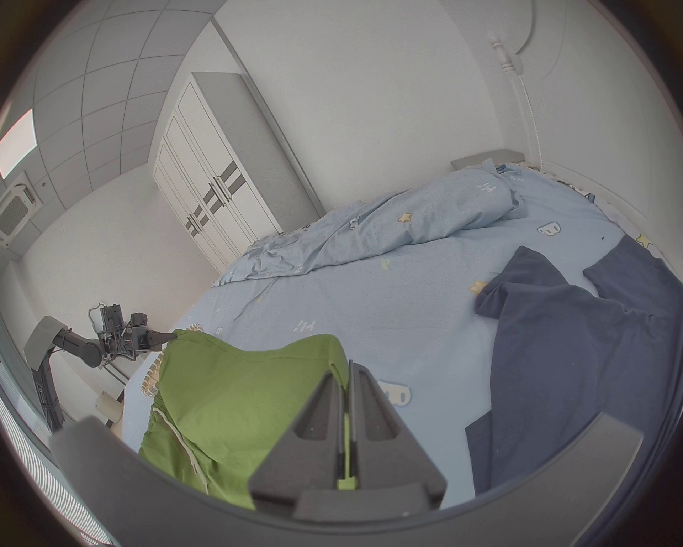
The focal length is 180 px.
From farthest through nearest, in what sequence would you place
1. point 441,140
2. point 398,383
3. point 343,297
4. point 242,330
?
1. point 441,140
2. point 242,330
3. point 343,297
4. point 398,383

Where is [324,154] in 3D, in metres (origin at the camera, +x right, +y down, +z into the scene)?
(-0.128, -0.969, 1.333)

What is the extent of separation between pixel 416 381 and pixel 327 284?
0.32 meters

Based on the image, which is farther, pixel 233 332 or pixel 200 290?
pixel 200 290

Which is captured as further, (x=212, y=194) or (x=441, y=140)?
(x=212, y=194)

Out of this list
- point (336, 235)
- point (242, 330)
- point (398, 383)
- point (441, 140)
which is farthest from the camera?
point (441, 140)

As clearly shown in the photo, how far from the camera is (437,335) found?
0.747 ft

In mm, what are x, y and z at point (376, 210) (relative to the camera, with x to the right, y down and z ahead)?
(115, -201, 564)

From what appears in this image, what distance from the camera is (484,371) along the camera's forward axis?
6.25 inches

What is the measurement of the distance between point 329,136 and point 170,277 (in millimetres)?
2646

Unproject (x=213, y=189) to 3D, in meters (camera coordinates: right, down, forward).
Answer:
(-1.071, -0.714, 1.288)

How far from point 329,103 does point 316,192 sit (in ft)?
2.45

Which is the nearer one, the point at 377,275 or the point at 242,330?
the point at 377,275

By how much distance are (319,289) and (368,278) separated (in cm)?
13.5

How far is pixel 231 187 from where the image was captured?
1.22m

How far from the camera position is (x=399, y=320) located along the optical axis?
0.920 ft

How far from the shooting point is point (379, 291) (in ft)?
1.18

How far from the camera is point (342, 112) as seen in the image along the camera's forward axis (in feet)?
3.54

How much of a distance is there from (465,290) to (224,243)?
2.06m

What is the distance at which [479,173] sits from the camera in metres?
0.41

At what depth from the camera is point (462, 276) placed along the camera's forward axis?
0.28m

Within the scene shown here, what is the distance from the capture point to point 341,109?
106.7cm

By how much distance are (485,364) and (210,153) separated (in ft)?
5.88
